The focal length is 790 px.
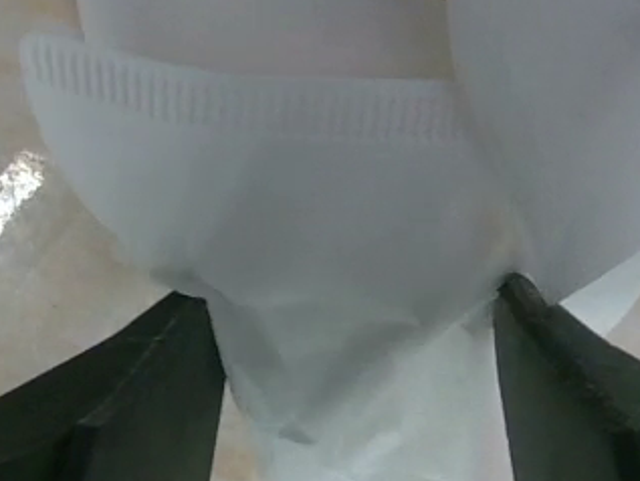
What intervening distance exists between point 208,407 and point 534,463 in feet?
0.171

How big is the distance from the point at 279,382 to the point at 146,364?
0.056 meters

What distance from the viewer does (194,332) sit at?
122 millimetres

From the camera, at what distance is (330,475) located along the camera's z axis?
0.553ft

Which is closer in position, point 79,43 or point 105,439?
point 105,439

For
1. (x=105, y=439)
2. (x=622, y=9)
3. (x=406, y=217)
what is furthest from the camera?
(x=406, y=217)

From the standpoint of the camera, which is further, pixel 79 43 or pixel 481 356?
pixel 481 356

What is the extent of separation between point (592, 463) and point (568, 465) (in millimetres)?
10

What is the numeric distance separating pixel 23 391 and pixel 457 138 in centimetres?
7.2

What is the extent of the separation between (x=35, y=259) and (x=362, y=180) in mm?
65

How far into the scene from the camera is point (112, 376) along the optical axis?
0.096m

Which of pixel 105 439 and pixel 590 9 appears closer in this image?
pixel 105 439

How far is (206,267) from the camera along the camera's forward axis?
0.455ft

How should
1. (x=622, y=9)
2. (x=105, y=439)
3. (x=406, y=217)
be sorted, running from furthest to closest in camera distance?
1. (x=406, y=217)
2. (x=622, y=9)
3. (x=105, y=439)

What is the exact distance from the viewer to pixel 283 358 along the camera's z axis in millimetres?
148

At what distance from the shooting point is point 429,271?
0.137 meters

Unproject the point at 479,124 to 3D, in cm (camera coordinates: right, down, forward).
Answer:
(2.5, -1.8, 12.2)

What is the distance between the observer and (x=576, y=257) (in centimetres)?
13.7

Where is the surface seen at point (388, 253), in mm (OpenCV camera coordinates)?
(12, 2, 135)

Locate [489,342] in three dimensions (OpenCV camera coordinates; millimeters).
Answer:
(32, 19, 150)

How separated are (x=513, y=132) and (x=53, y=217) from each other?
82 mm

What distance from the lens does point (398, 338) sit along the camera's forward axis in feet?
0.472

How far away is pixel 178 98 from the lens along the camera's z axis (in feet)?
0.397
